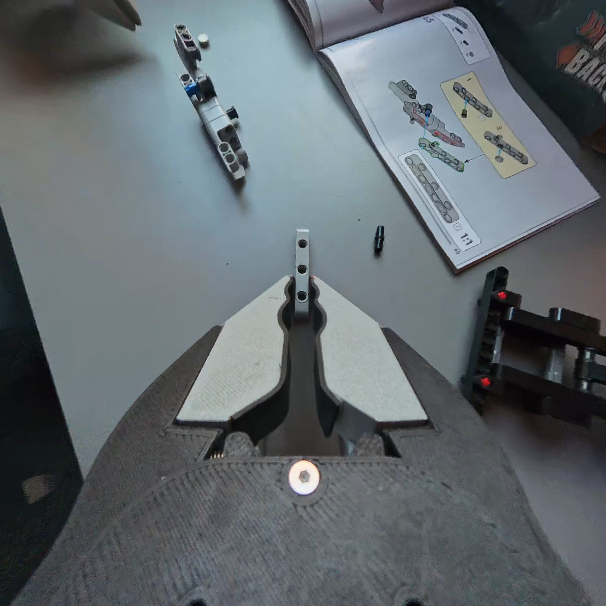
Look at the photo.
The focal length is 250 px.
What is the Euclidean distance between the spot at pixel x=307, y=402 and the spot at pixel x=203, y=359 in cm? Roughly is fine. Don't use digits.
eight centimetres

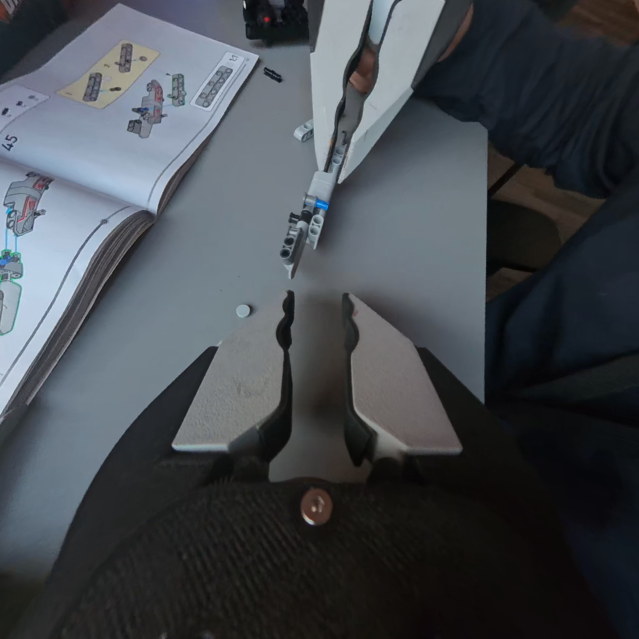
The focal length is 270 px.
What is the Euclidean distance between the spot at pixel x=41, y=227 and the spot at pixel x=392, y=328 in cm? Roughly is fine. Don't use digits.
eighteen centimetres

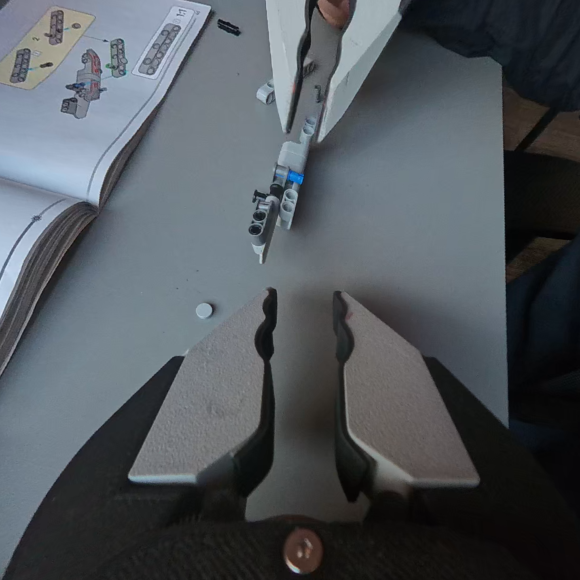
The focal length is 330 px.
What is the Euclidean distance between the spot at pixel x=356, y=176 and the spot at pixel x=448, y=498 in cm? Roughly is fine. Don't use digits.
twenty centimetres

